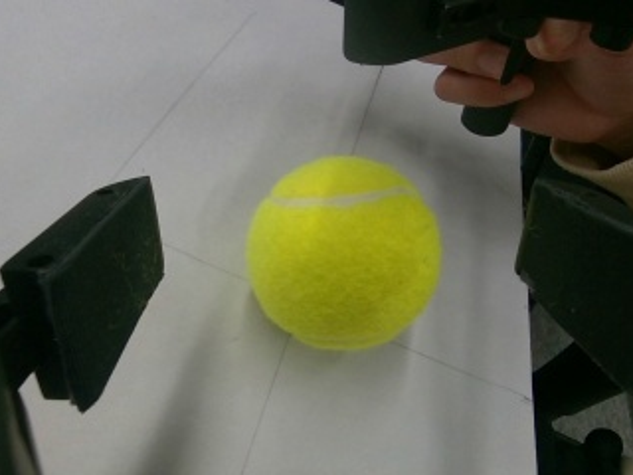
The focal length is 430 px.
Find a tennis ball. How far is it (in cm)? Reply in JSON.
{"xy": [343, 250], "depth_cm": 12.0}
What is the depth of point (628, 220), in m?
0.076
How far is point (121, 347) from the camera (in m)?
0.083
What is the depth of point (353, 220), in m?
0.122
